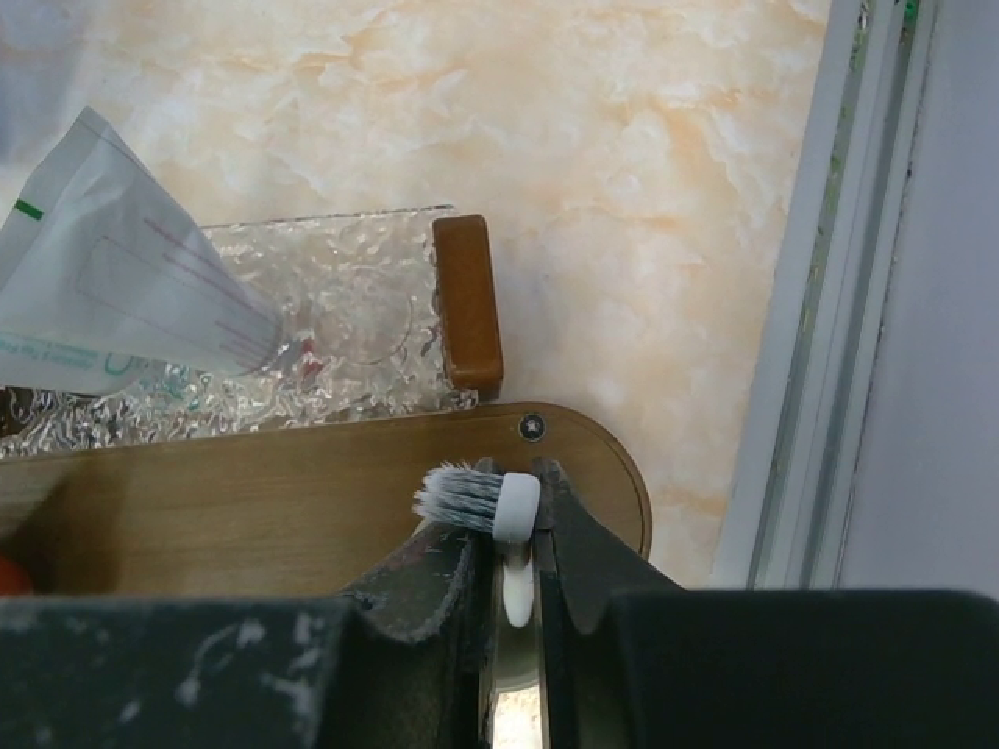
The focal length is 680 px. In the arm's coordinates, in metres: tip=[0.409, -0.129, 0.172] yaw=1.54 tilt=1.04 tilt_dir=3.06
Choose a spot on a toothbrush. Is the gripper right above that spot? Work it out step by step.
Toothbrush: pixel (467, 498)
Where the gripper would land: (497, 484)
Offset right in the image ≈ -0.012 m
Offset up in the image ≈ -0.005 m
Image right, in the arm's axes = (cos(yaw), sin(yaw)) = (cos(1.54), sin(1.54)) = (0.031, 1.000)
Image up, in the arm's axes = (-sin(yaw), cos(yaw)) = (-1.000, 0.031)
Move = offset right · image right + offset up · image up = -0.012 · (0.031, 1.000) + (-0.005) · (-1.000, 0.031) = (0.005, -0.012) m
New position = tip + move = (0.409, -0.129) + (0.005, -0.012) = (0.414, -0.141) m
Distance to move = √(0.005² + (-0.012)²) = 0.013 m
Lined up (within 0.02 m)? 0.013 < 0.02, so yes
